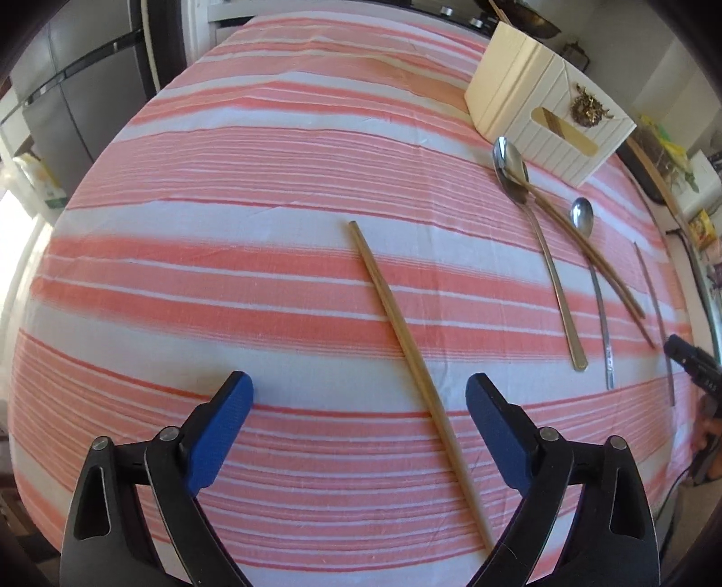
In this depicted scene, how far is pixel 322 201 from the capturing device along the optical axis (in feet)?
0.52

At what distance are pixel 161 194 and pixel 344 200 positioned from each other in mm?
124

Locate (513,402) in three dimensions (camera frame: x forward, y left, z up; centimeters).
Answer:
(12.9, -8.6, -5.7)

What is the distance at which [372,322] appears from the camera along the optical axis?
0.441 ft

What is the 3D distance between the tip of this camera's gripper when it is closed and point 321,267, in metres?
0.06

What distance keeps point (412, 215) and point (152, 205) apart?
0.17 meters

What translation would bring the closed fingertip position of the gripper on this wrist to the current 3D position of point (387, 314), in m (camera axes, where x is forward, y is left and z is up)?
(0.007, -0.015, 0.027)

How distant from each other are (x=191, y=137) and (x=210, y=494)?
0.24 m

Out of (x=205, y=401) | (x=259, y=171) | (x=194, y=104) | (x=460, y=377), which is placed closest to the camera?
(x=205, y=401)

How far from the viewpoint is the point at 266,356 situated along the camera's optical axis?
0.12 meters

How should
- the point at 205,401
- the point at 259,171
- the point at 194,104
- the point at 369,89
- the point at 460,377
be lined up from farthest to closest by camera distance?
the point at 369,89
the point at 194,104
the point at 259,171
the point at 460,377
the point at 205,401

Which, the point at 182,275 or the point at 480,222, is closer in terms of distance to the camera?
the point at 182,275

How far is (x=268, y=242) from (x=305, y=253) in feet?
0.07

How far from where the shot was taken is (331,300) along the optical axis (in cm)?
13.5

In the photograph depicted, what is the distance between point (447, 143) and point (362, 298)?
0.17 m

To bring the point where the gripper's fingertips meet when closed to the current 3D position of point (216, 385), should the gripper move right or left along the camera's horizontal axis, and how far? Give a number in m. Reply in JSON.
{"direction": "left", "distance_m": 0.063}

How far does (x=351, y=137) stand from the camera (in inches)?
7.34

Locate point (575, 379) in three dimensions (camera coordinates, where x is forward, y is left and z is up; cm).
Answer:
(14.2, -14.8, -5.6)

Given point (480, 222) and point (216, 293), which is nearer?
point (216, 293)

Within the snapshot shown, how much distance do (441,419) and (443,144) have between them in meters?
0.21

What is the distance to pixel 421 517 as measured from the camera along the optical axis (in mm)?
99

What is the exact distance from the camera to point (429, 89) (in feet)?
0.83

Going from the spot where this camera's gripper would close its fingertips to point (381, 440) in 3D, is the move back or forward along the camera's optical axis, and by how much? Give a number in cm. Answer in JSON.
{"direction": "back", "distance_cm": 1.8}

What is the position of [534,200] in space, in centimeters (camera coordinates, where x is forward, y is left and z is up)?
(20.3, -15.7, 8.8)

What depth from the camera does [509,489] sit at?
0.11 metres

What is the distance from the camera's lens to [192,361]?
0.11 m

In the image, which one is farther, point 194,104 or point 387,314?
point 194,104
